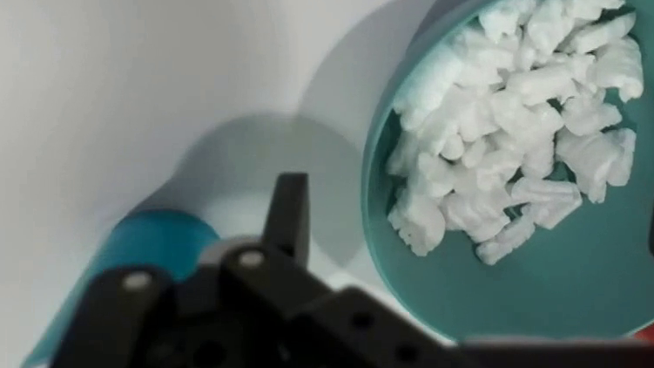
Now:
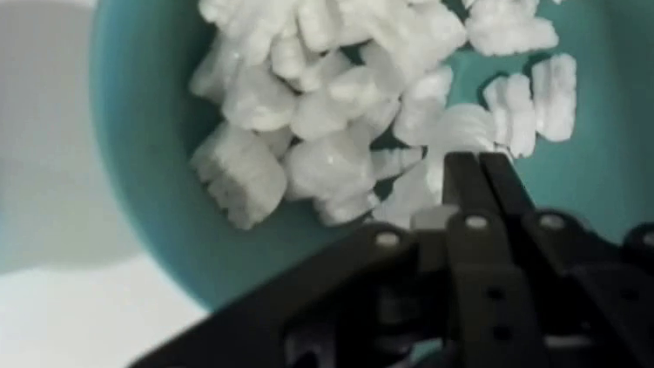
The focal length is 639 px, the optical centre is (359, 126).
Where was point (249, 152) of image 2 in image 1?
[424, 208]
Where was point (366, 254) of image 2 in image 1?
on the gripper
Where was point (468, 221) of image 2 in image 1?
on the gripper
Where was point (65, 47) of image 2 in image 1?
[290, 140]
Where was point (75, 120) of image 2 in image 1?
hidden
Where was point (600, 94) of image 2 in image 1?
[650, 153]
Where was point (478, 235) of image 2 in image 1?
on the gripper
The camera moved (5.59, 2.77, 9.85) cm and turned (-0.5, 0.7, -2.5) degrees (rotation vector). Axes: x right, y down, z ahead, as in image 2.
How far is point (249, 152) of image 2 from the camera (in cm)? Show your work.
Same point in image 1: (424, 208)
Lens distortion: small
With the camera's turn undone = (424, 208) rotated by (0.5, -0.7, 2.5) degrees = (413, 205)
Parallax in x = 413 - 249 = 164 px
Pixels from centre = 413 - 359 = 54 px
Depth = (focal length * move right - pixels from centre * move ahead) / parallax = (639 * 5.59 - 54 * 9.85) / 164 = (3572.01 - 531.9) / 164 = 3040.11 / 164 = 18.5 cm
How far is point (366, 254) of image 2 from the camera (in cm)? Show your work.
Same point in image 1: it moves with the camera, so can't triangulate
Depth ~ 11.4 cm
